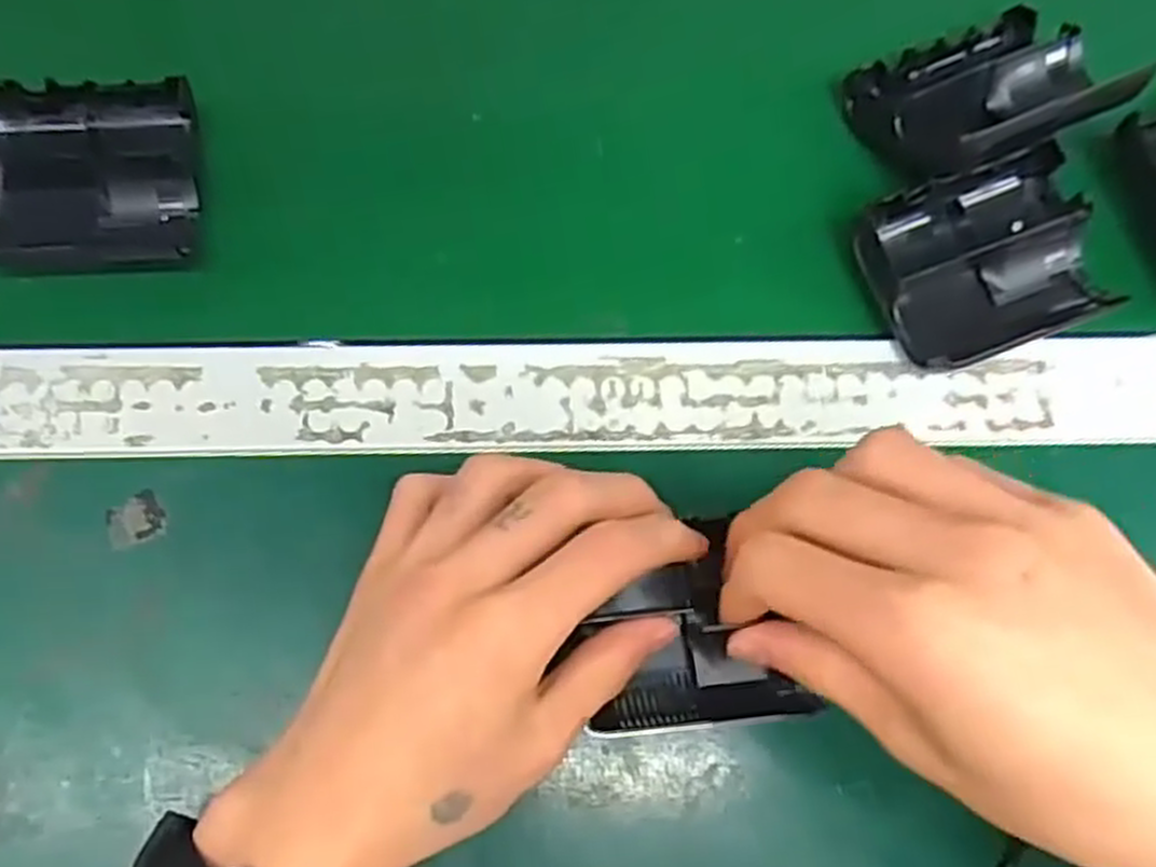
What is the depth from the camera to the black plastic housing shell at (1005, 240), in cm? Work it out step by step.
Opposite edges: (868, 291), (1090, 205)
True size parallel to the image plane ≈ 8.8 cm
Apparent size = √((1090 - 868)² + (291 - 205)²) = 238 px
Focal length ≈ 870 px
Distance from the camera = focal length · true size / apparent size = 870 · 8.8 / 238 = 32.2 cm
